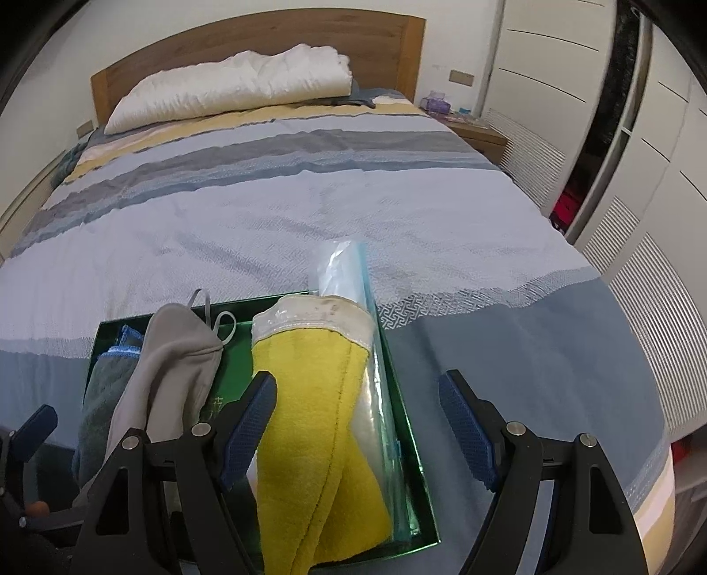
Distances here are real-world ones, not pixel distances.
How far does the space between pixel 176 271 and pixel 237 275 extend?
0.284 ft

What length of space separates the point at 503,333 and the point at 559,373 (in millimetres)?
83

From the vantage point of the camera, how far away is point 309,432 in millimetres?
130

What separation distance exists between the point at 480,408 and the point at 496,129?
1.65 metres

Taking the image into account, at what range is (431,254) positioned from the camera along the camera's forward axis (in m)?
0.32

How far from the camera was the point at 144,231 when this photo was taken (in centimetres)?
33.2

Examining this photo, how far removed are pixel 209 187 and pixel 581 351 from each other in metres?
0.61

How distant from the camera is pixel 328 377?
153mm

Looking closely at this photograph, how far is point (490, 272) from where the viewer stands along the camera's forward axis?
1.004 feet

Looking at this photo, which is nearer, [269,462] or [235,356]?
[269,462]

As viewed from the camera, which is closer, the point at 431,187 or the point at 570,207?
the point at 431,187

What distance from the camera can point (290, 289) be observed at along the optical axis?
27.4cm

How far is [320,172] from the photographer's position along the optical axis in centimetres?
43.8

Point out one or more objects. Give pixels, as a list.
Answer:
- clear plastic packet (348, 283)

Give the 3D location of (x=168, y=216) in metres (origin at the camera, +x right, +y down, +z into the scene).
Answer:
(-0.295, -0.130, 0.354)

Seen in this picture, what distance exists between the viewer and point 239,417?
0.08 meters

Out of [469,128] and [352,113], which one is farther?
[469,128]

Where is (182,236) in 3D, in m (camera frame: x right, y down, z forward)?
(-0.237, -0.086, 0.323)
